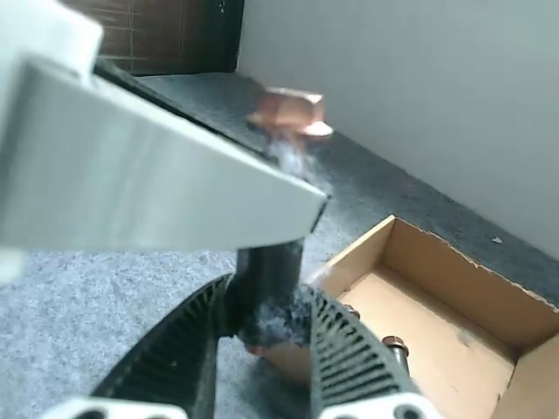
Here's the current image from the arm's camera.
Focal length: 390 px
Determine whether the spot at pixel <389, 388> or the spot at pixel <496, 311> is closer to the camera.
I'd say the spot at pixel <389, 388>.
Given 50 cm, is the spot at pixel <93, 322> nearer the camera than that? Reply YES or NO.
YES
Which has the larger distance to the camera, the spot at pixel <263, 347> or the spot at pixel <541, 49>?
It would be the spot at pixel <541, 49>.
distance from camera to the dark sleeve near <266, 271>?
Maybe 10.7 cm.
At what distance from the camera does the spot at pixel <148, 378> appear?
About 8.1 cm from the camera.
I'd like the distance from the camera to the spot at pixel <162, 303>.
Somewhere near 27.6 cm.
